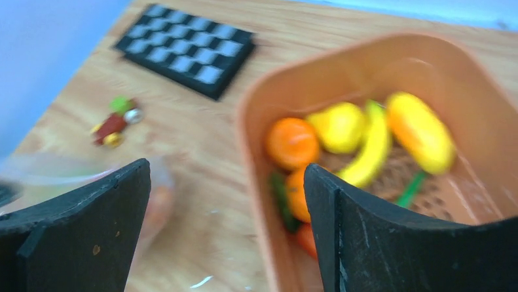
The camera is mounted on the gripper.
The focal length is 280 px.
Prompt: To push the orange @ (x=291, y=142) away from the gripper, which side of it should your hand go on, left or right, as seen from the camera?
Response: left

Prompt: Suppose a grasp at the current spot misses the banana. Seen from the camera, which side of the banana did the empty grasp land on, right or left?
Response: left

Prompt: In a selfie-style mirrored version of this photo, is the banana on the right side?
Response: no

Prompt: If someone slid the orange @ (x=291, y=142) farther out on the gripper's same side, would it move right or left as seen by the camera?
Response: right

